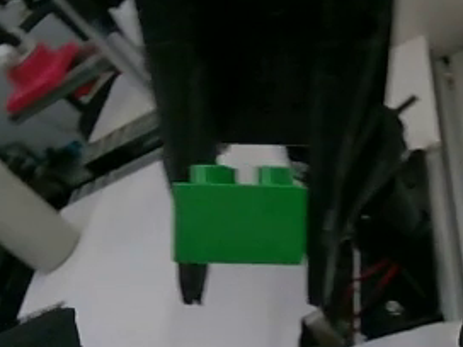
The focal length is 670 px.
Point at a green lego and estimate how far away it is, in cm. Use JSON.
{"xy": [228, 221], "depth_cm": 16.1}
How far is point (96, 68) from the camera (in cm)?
134.0
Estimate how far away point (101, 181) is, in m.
1.038
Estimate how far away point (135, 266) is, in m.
0.821
